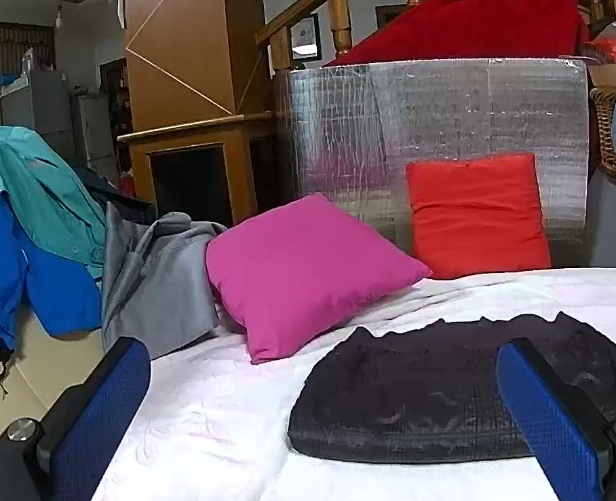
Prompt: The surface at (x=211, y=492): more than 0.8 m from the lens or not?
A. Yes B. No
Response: B. No

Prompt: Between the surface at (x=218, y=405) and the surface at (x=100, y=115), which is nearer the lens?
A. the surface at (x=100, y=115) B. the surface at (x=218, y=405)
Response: B. the surface at (x=218, y=405)

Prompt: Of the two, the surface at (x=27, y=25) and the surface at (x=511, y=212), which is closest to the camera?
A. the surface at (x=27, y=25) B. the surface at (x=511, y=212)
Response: B. the surface at (x=511, y=212)

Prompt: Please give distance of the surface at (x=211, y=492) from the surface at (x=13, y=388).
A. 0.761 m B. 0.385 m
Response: B. 0.385 m

